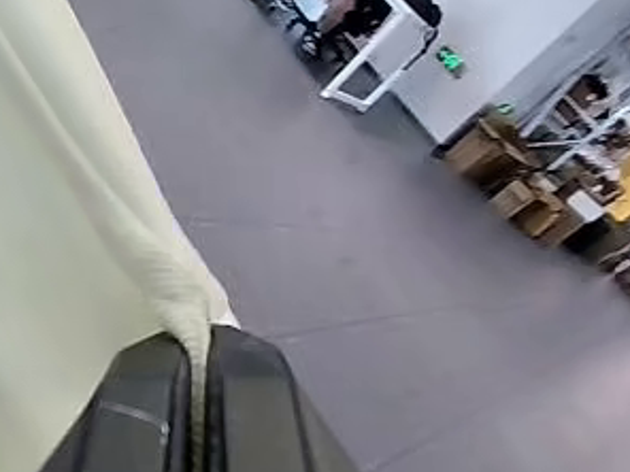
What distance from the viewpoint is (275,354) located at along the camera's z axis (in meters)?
0.078

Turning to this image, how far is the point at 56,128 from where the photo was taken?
0.313 feet

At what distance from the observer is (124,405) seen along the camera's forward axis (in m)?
0.068

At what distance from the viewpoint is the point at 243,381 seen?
72mm

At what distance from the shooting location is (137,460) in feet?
0.204

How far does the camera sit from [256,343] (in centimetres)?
7.9

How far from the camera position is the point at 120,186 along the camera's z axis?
90 mm

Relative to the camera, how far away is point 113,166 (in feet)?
0.297
